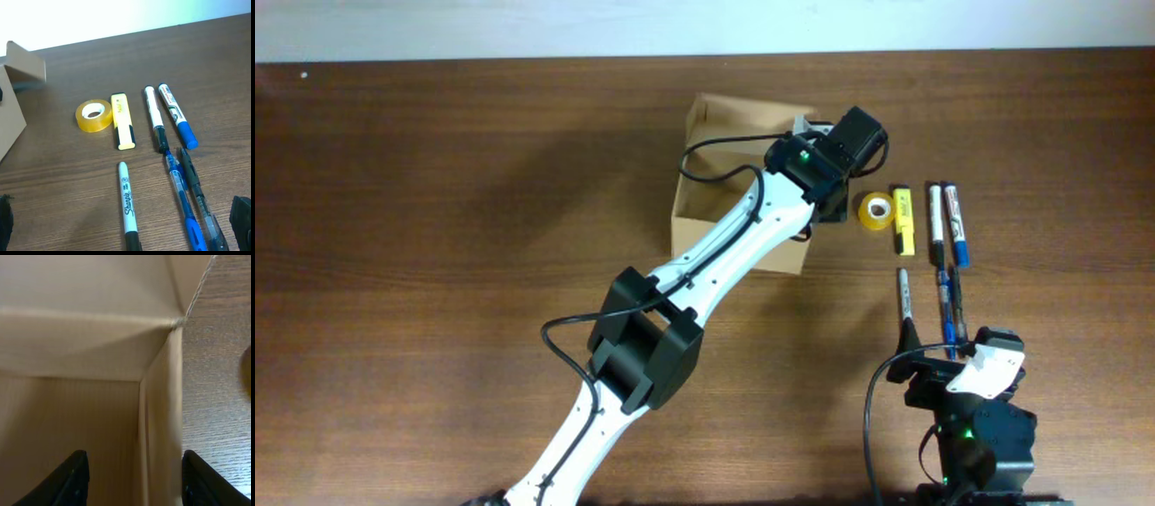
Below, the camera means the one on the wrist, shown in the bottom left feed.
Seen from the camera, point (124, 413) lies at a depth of 17 cm.
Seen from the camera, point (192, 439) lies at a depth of 18 cm.
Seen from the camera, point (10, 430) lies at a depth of 17 cm.
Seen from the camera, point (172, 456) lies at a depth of 8 cm.
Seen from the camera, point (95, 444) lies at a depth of 17 cm.
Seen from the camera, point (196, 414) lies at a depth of 18 cm.
